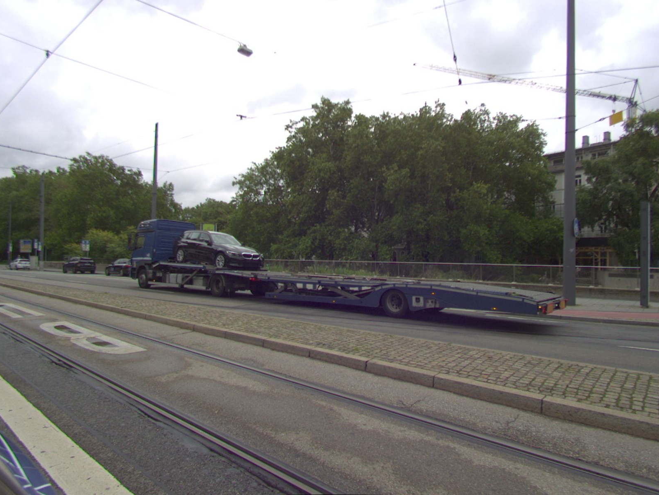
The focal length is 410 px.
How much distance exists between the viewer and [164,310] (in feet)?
33.5

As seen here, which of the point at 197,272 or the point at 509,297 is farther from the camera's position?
the point at 197,272

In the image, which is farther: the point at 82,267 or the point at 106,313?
the point at 82,267

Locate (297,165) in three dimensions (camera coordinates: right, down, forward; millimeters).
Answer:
(-4432, -11193, 57518)

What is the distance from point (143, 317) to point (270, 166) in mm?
57794

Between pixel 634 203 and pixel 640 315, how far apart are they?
37729mm

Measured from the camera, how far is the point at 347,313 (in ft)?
36.9

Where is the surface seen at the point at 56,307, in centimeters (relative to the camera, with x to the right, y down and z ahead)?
(-785, 166, 1194)

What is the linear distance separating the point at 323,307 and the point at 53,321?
655 cm

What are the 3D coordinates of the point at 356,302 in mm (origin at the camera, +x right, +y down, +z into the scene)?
(710, 1416, 10960)

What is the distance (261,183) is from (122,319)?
61.8 metres

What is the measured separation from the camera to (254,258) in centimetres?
1510

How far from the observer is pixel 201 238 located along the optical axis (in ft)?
56.6

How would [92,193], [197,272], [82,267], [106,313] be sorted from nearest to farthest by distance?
[106,313]
[197,272]
[82,267]
[92,193]

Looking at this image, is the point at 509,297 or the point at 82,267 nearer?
the point at 509,297

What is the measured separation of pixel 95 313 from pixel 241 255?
5101 millimetres

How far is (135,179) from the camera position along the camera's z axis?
7519 cm

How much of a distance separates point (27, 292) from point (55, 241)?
6225 cm

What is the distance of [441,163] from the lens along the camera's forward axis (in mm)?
47871

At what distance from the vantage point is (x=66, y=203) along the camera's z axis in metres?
67.2

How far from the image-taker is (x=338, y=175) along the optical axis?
62952 mm

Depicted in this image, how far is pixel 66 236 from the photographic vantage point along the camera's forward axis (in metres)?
68.5

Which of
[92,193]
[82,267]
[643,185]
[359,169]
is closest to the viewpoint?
[82,267]
